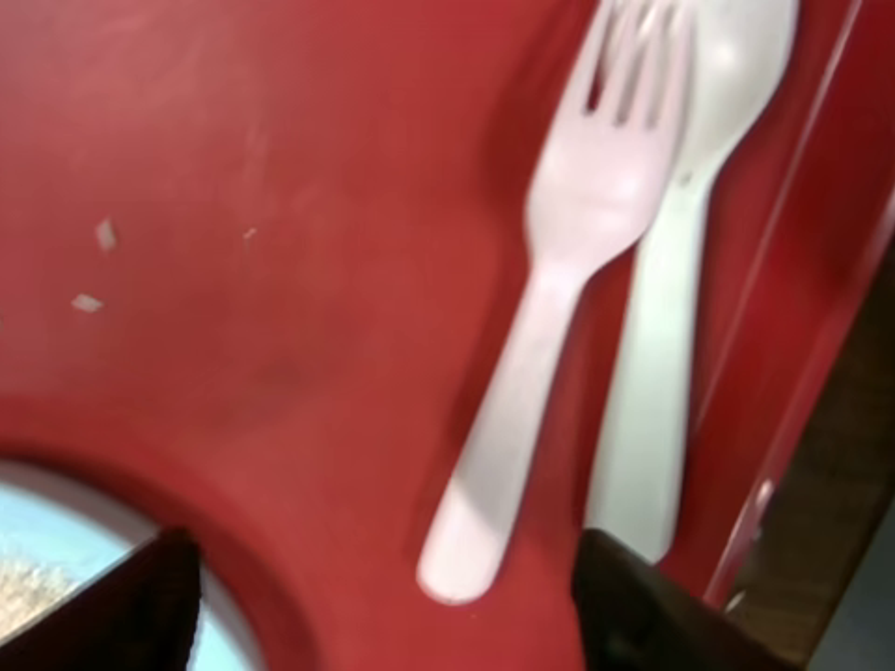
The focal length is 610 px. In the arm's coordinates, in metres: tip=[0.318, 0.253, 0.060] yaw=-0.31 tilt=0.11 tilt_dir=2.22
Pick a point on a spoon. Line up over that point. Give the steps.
Spoon: at (757, 45)
Going straight down, the gripper lands at: (411, 374)
Gap right in the image ≈ 0.066 m
Gap up in the image ≈ 0.077 m
Image right, in the arm's axes = (cos(yaw), sin(yaw)) = (cos(-0.31), sin(-0.31)) = (0.952, -0.305)
Image up, in the arm's axes = (-sin(yaw), cos(yaw)) = (0.305, 0.952)
Move = gap right * image right + gap up * image up = 0.066 * (0.952, -0.305) + 0.077 * (0.305, 0.952) = (0.086, 0.053) m
Goal = tip + move = (0.318, 0.253) + (0.086, 0.053) = (0.404, 0.306) m
Length of the move = sqrt(0.086^2 + 0.053^2) = 0.101 m
Lined up to begin with (within 0.02 m)? 0.101 >= 0.02, so no
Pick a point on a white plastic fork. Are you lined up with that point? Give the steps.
White plastic fork: at (608, 148)
Going straight down, the gripper lands at: (411, 374)
Gap right in the image ≈ 0.039 m
Gap up in the image ≈ 0.059 m
Image right, in the arm's axes = (cos(yaw), sin(yaw)) = (cos(-0.31), sin(-0.31)) = (0.952, -0.305)
Image up, in the arm's axes = (-sin(yaw), cos(yaw)) = (0.305, 0.952)
Move = gap right * image right + gap up * image up = 0.039 * (0.952, -0.305) + 0.059 * (0.305, 0.952) = (0.055, 0.044) m
Goal = tip + move = (0.318, 0.253) + (0.055, 0.044) = (0.373, 0.297) m
Length of the move = sqrt(0.055^2 + 0.044^2) = 0.070 m
Lined up (within 0.02 m)? 0.070 >= 0.02, so no
